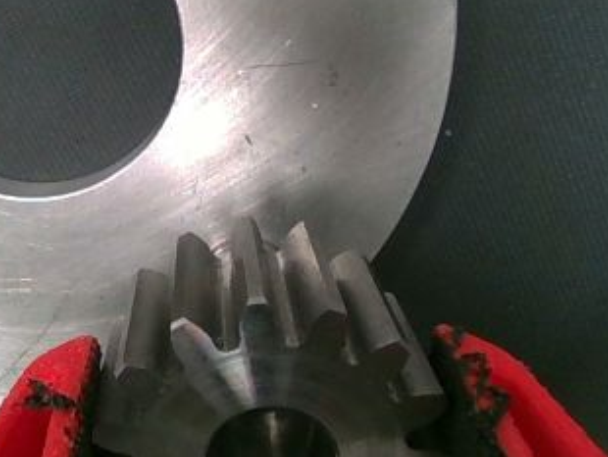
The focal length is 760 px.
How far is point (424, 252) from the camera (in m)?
0.14
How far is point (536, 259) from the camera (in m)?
0.14
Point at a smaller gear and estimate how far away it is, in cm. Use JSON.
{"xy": [267, 436], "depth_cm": 8.9}
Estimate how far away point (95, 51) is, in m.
0.12
